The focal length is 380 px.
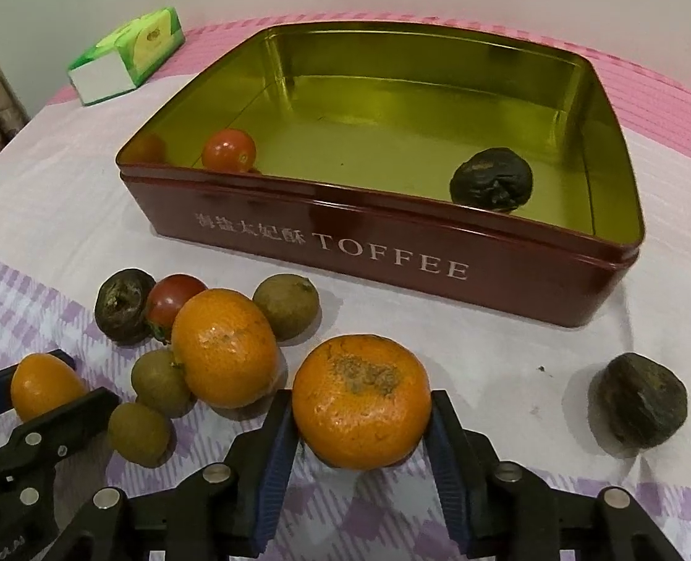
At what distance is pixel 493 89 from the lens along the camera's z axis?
0.23m

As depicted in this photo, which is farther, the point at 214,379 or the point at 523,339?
the point at 523,339

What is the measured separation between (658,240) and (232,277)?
0.22m

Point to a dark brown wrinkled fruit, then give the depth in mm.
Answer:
(120,307), 146 mm

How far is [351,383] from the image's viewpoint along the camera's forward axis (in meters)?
0.10

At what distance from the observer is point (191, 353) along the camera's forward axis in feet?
0.37

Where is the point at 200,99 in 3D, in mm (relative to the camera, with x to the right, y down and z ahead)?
(-92, -116, 209)

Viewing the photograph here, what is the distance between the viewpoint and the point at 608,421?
0.11 metres

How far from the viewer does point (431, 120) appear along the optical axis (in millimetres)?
221

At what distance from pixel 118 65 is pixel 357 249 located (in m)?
0.38

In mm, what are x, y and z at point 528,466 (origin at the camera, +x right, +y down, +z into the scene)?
(63, 63, 108)

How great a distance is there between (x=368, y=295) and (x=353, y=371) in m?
0.06

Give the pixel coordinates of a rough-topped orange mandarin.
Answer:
(361, 401)

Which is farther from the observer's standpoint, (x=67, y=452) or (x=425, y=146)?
(x=425, y=146)

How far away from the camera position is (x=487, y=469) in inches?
2.93

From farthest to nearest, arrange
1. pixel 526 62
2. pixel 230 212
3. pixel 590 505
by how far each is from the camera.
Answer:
pixel 526 62 > pixel 230 212 > pixel 590 505

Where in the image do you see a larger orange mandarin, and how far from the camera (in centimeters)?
(224, 347), 11.1 centimeters

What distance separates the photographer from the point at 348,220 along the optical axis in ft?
0.43

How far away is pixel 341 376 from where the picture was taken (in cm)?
10.1

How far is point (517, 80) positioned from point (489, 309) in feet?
0.57

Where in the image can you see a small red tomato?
(228, 149)
